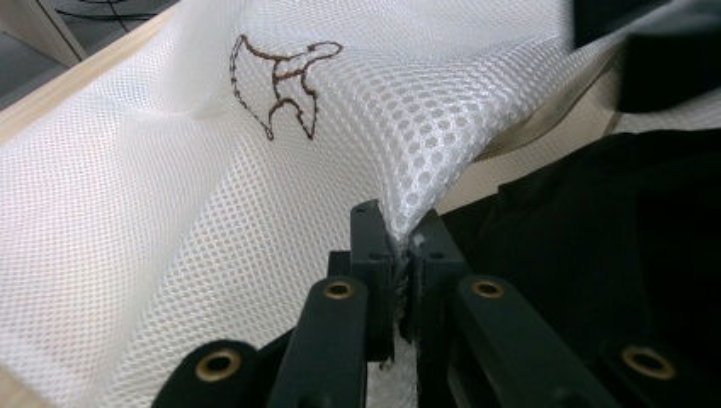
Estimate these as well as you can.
(1) How far away from the viewer does the surface at [403, 255] sit (millimeters)? Use a full sentence.
Solution: The surface at [403, 255] has a depth from the camera of 89 mm.
(2) So how far away from us is the surface at [147, 255] in this picture (millimeters)? Use a full sentence.
Solution: The surface at [147, 255] lies at roughly 230 mm from the camera.
(3) the depth at the surface at [665, 356] (millimeters)? Use a full sentence.
Solution: From the lens, the surface at [665, 356] is about 54 mm away.
(4) Depth check: is the surface at [104, 334] in front of the surface at [5, 179] from the camera's point of view? Return a boolean.
Solution: True
(5) Find the distance between the surface at [33, 179] and the camera. I need it in millimeters. Use a full sentence.
Solution: Looking through the camera, the surface at [33, 179] is about 261 mm away.
(6) Report the depth value at the surface at [191, 128]. I need it in millimeters. Use a full sentence.
Solution: Relative to the camera, the surface at [191, 128] sits at a depth of 271 mm.
(7) Work out how far the surface at [33, 179] is from the surface at [403, 255]. I need it in millimeters. Use a full sentence.
Solution: The distance separating the surface at [33, 179] and the surface at [403, 255] is roughly 300 mm.
